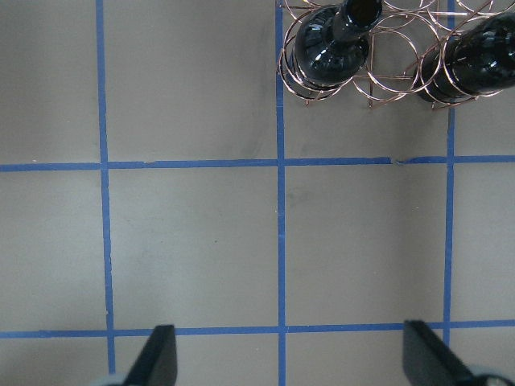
Say whether the bottle at column 479, row 56 is less than 73 cm from the pincer tips. Reply YES or NO.
YES
